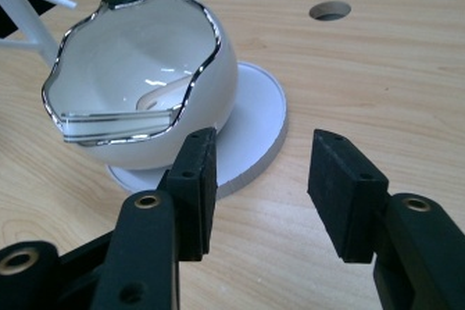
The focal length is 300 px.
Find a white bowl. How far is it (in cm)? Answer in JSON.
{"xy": [140, 84], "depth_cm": 26.6}
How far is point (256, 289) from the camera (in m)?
0.179
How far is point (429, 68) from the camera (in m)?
0.267
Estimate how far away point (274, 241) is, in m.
0.195
